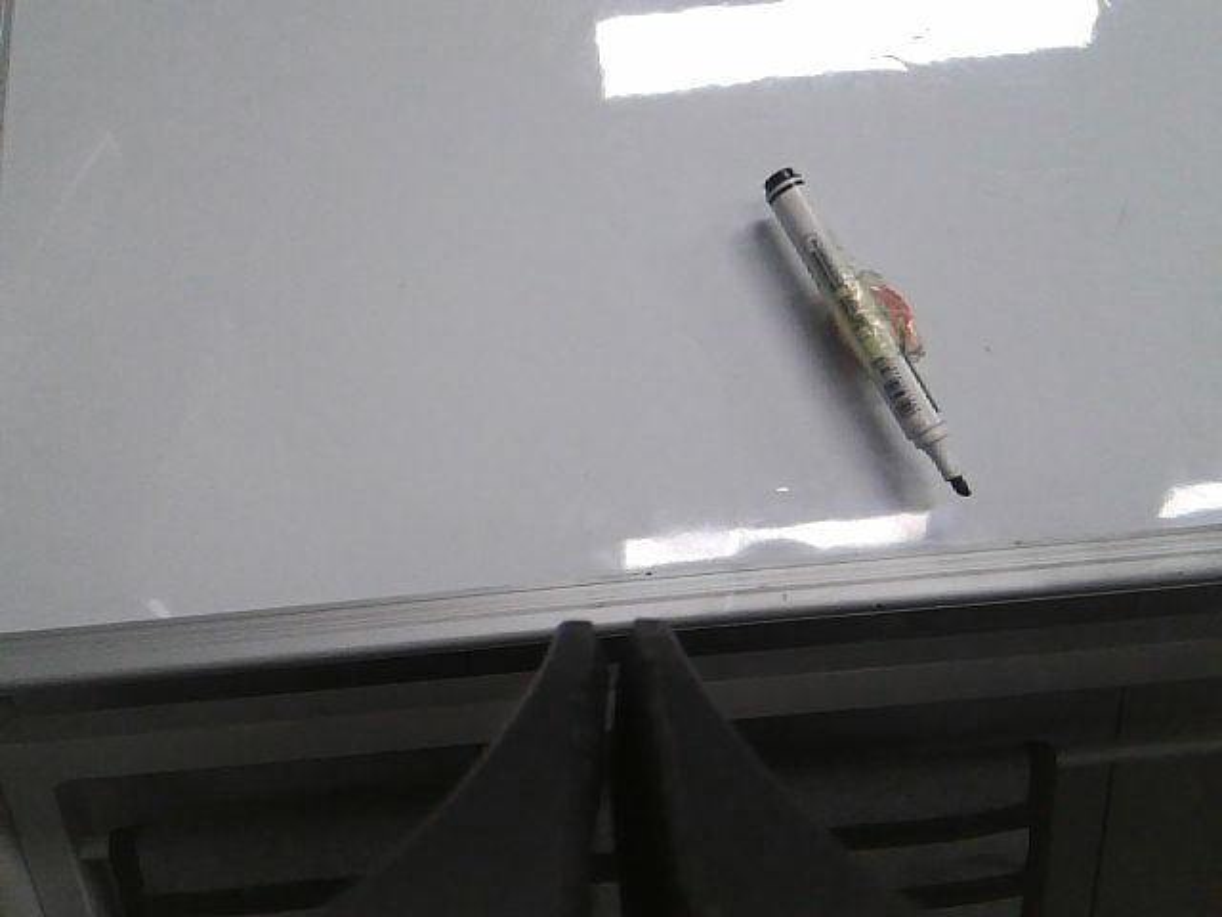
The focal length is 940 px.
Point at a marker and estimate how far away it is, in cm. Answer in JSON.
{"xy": [850, 291], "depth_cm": 34.2}
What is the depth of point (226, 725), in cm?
34.3
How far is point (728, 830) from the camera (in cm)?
7.1
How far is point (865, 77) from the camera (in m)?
0.389
